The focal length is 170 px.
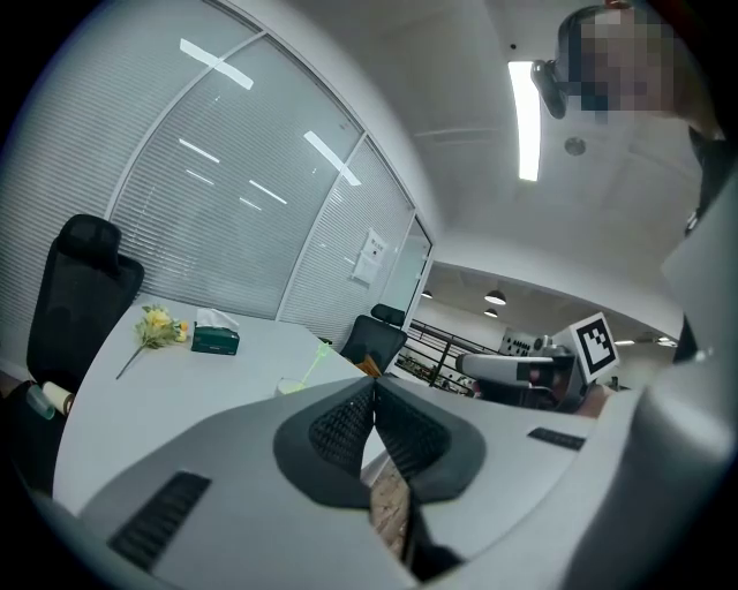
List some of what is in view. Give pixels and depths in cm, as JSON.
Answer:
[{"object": "cup", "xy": [291, 386], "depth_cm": 38.9}]

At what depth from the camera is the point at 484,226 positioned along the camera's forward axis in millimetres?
2538

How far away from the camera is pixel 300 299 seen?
1198 mm

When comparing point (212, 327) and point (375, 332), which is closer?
point (212, 327)

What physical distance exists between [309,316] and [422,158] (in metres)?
2.344

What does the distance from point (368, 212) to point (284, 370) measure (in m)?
1.391

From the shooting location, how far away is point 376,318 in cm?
175.7

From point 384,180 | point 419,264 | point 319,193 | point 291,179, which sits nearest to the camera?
point 291,179

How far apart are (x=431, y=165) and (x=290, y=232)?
7.527ft

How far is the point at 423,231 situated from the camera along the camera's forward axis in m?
2.460

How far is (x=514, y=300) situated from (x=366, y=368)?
16.679 feet

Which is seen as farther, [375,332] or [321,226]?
[375,332]

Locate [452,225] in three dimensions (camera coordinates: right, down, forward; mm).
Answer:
(1451, -1240, 2866)

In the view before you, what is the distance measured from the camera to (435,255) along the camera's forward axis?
2.839 m

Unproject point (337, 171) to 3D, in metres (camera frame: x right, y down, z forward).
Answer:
(-0.258, -0.909, 1.119)

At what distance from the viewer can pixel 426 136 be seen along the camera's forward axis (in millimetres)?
1715

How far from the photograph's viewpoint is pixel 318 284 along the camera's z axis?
1289mm

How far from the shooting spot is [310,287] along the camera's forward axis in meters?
1.245
